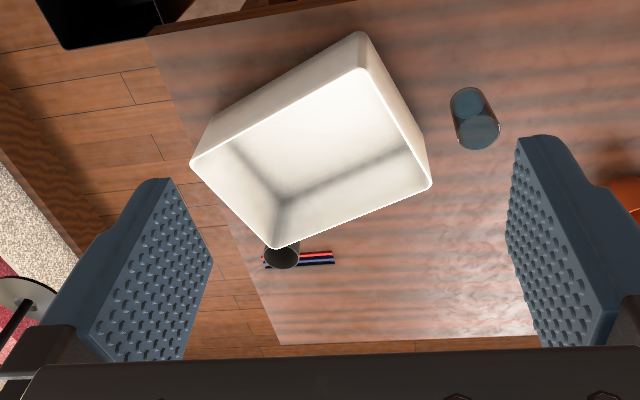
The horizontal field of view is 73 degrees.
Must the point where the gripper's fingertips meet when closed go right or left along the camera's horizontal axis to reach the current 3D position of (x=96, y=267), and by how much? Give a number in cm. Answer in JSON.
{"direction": "left", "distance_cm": 5.9}

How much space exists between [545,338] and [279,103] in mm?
530

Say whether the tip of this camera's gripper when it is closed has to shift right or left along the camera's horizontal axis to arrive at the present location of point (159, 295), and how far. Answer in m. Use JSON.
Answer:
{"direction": "left", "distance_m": 0.049}

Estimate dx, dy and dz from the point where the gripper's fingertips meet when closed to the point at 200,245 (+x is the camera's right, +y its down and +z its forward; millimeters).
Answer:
(-45, 12, 9)

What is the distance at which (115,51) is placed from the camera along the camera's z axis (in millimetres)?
1504

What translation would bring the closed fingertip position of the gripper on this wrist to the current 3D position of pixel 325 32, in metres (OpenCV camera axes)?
(0.001, -0.246, 0.505)

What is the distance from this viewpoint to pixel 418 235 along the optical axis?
0.893m

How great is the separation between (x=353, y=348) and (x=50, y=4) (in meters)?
2.259

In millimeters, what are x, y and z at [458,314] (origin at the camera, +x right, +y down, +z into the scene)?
(336, 278, 1059)

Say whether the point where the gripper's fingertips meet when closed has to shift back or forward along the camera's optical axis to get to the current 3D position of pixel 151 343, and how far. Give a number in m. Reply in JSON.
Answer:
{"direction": "back", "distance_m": 0.021}

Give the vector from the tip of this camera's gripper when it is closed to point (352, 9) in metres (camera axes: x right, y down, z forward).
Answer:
(0.039, -0.270, 0.481)

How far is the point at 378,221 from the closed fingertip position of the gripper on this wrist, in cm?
75.3

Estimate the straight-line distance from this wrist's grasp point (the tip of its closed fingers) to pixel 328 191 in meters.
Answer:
0.657

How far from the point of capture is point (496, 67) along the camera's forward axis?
652 millimetres

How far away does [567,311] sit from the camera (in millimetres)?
86

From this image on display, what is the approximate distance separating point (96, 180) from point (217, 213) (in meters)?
0.534

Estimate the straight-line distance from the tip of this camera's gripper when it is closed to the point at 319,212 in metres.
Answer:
0.627

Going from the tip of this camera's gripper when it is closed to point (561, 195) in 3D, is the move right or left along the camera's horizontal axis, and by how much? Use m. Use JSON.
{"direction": "right", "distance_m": 0.044}

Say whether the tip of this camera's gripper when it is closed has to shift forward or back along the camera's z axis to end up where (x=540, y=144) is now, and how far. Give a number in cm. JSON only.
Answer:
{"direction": "back", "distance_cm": 2.6}

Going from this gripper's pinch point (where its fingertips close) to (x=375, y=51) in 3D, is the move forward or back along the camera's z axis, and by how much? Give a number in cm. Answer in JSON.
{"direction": "forward", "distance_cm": 50.3}
